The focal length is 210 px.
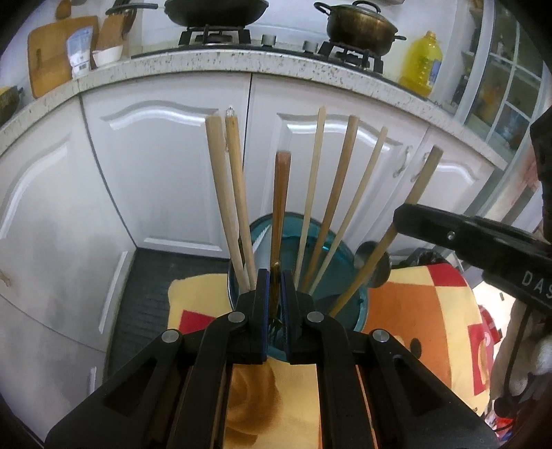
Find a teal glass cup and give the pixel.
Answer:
(346, 251)

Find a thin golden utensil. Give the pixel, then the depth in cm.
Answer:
[275, 276], 12.4 cm

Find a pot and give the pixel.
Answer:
(358, 24)

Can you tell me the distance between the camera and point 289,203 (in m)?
0.606

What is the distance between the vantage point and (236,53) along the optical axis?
0.930ft

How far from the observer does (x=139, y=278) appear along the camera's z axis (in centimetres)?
73.3

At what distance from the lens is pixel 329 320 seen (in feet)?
0.255

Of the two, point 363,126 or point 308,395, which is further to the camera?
point 363,126

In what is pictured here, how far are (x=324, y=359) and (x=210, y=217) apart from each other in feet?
2.064

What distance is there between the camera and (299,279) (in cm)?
21.1

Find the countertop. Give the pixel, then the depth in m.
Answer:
(241, 58), 0.292 m

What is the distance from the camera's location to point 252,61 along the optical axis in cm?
29.7

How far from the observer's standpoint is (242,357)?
0.219 ft

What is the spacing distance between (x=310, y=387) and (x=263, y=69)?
0.497 m

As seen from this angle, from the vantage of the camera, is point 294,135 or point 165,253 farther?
point 165,253

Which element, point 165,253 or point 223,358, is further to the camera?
point 165,253

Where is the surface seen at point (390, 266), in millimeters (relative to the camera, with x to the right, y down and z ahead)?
(92, 32, 147)

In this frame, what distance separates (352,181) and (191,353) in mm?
563

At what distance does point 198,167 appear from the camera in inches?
19.78

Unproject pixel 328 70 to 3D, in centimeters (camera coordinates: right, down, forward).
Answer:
(10.3, -28.8, 30.8)

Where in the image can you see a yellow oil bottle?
[420,62]

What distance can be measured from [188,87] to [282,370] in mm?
510
